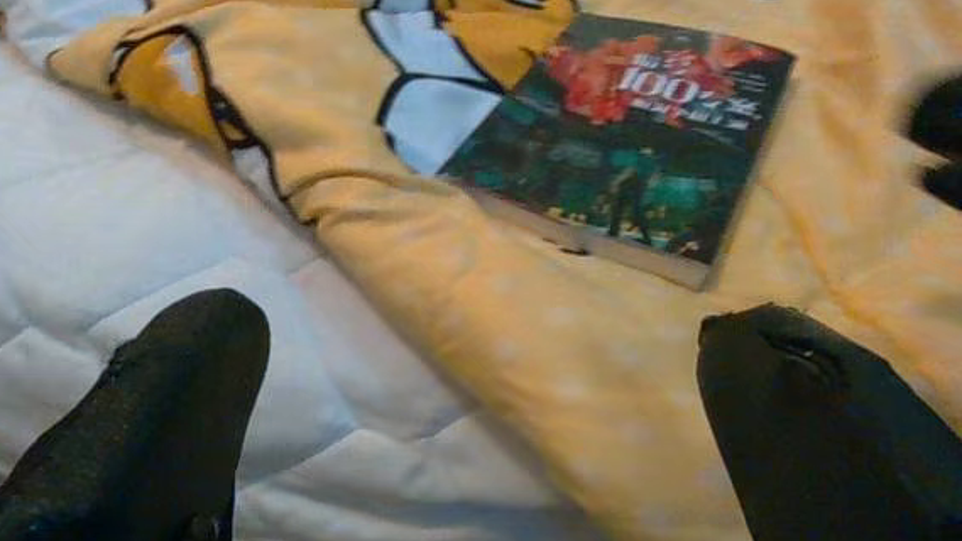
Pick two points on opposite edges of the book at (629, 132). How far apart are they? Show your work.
Real size ≈ 13.6 cm
Endpoints: (514, 89), (750, 178)
Size in pixels = sqrt((750 - 514)^2 + (178 - 89)^2) = 252 px
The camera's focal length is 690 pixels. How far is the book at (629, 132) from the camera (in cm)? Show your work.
Depth = focal length * real size / size in pixels = 690 * 13.6 / 252 = 37.2 cm
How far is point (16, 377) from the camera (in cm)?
35.8
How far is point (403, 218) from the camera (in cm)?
31.2
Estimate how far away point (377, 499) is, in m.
0.321
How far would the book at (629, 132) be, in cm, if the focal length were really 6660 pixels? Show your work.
Depth = focal length * real size / size in pixels = 6660 * 13.6 / 252 = 359.4 cm
